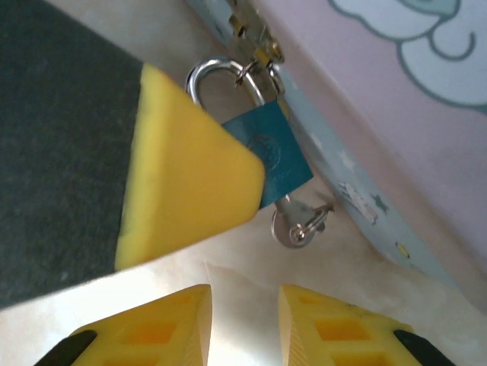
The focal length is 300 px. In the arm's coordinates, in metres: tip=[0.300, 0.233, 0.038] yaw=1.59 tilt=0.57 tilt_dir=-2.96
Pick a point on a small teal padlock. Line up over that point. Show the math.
Small teal padlock: pixel (271, 153)
Going straight down, the gripper lands at: (252, 281)
Error right in the image ≈ 0.009 m
Error up in the image ≈ 0.043 m
Image right, in the arm's axes = (cos(yaw), sin(yaw)) = (cos(1.59), sin(1.59)) = (-0.019, 1.000)
Image up, in the arm's axes = (-sin(yaw), cos(yaw)) = (-1.000, -0.019)
Move = error right * image right + error up * image up = 0.009 * (-0.019, 1.000) + 0.043 * (-1.000, -0.019) = (-0.043, 0.008) m
Goal = tip + move = (0.300, 0.233) + (-0.043, 0.008) = (0.257, 0.241) m
Length of the move = sqrt((-0.043)^2 + 0.008^2) = 0.044 m
Lined up before moving (within 0.02 m)? 0.044 >= 0.02, so no
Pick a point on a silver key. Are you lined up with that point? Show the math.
Silver key: pixel (297, 225)
Going straight down, the gripper lands at: (252, 281)
Error right in the image ≈ 0.018 m
Error up in the image ≈ 0.023 m
Image right, in the arm's axes = (cos(yaw), sin(yaw)) = (cos(1.59), sin(1.59)) = (-0.019, 1.000)
Image up, in the arm's axes = (-sin(yaw), cos(yaw)) = (-1.000, -0.019)
Move = error right * image right + error up * image up = 0.018 * (-0.019, 1.000) + 0.023 * (-1.000, -0.019) = (-0.023, 0.018) m
Goal = tip + move = (0.300, 0.233) + (-0.023, 0.018) = (0.277, 0.251) m
Length of the move = sqrt((-0.023)^2 + 0.018^2) = 0.029 m
Lined up (within 0.02 m)? 0.029 >= 0.02, so no
